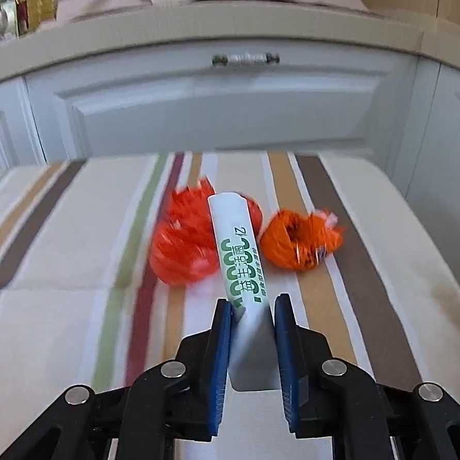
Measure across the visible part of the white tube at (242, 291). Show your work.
True span: about 1.6 cm
Opposite edges: (225, 294), (266, 289)
Apparent span = sqrt((266 - 225)^2 + (294 - 289)^2) = 41 px
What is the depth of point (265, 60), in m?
0.487
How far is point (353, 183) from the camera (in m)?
0.317
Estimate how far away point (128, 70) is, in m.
0.448
